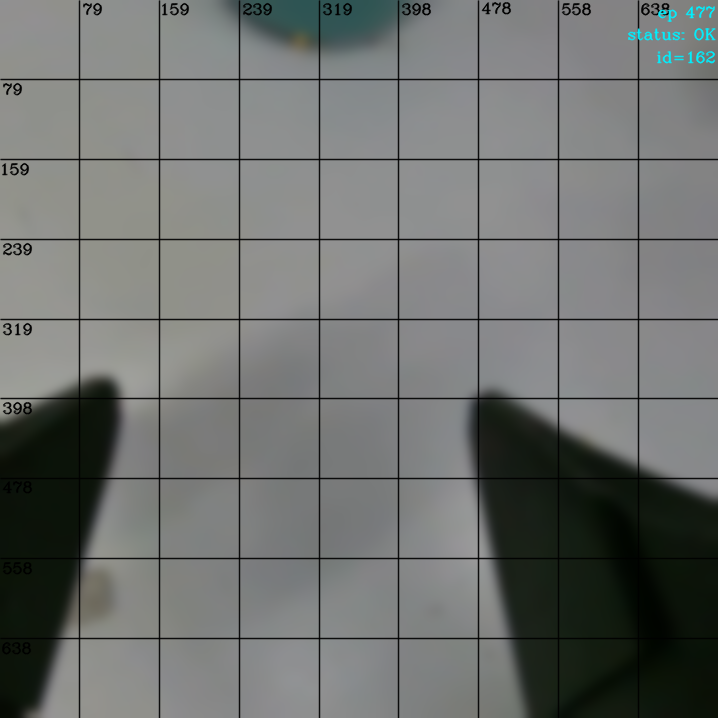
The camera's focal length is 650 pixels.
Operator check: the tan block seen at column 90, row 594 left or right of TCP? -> The answer is left.
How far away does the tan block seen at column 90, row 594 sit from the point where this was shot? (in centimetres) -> About 30.5 cm from the camera.
